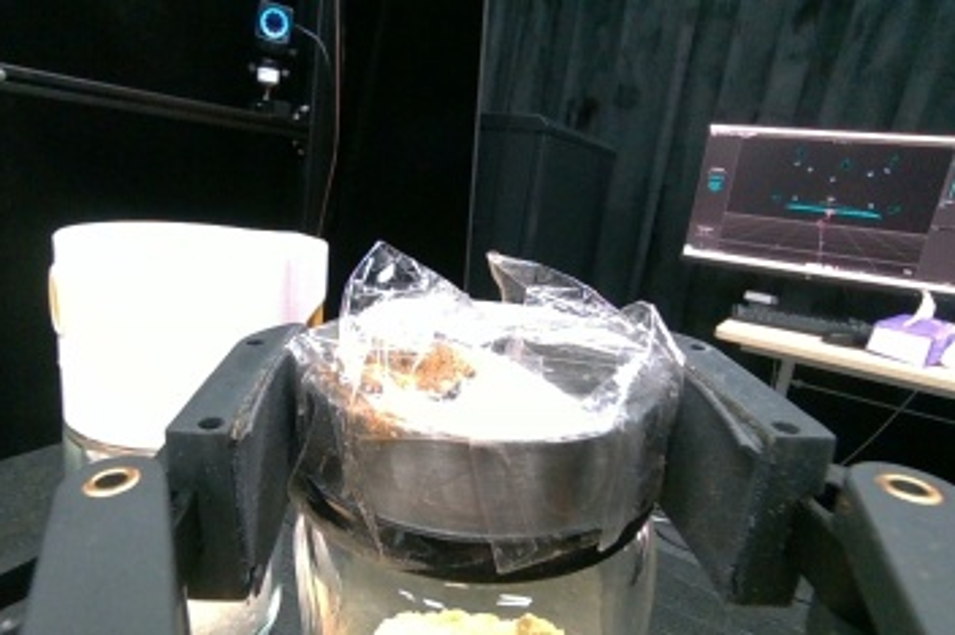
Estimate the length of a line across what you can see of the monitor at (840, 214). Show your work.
True size ~ 35.7 cm
Endpoints: (835, 280), (847, 131)
Size in pixels = sqrt((847 - 835)**2 + (280 - 131)**2) = 149 px
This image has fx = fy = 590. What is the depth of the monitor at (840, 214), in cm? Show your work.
Distance = focal length * true size / size in pixels = 590 * 35.7 / 149 = 141.4 cm
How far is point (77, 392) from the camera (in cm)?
14.3
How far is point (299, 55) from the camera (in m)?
1.310
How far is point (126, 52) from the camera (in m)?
1.090
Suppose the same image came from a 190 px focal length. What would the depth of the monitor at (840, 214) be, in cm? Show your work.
Distance = focal length * true size / size in pixels = 190 * 35.7 / 149 = 45.5 cm
